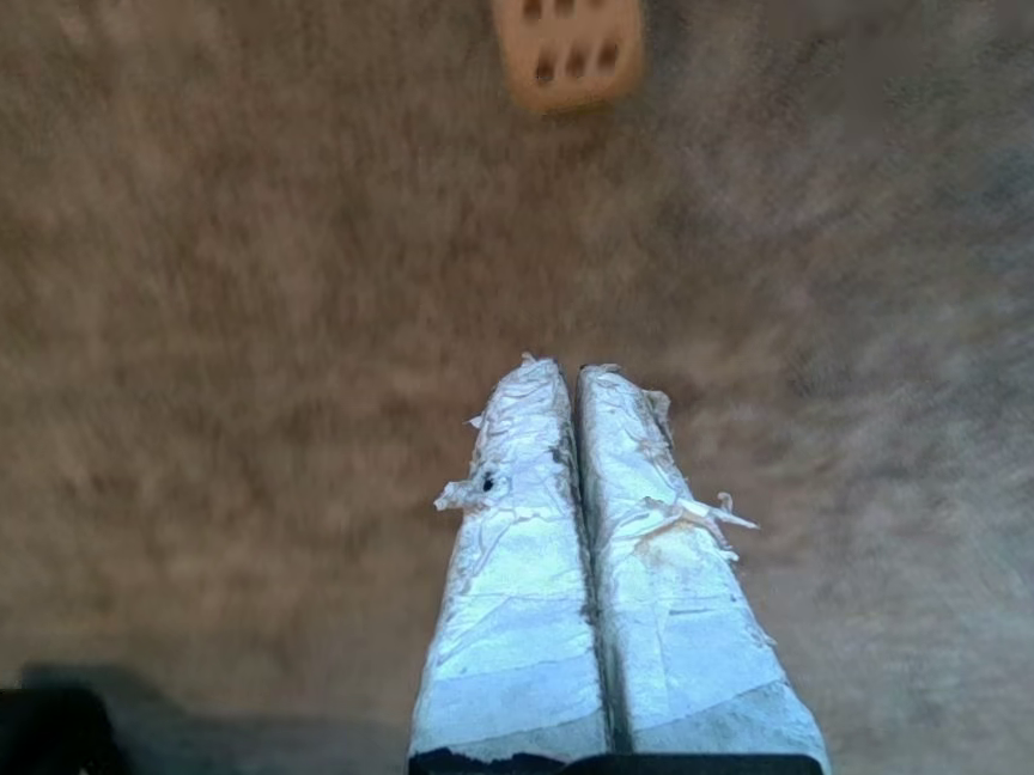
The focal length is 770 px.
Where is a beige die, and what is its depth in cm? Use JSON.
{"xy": [569, 47], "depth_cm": 27.7}
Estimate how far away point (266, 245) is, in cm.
36.1
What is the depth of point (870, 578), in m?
0.425
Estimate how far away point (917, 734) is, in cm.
47.2
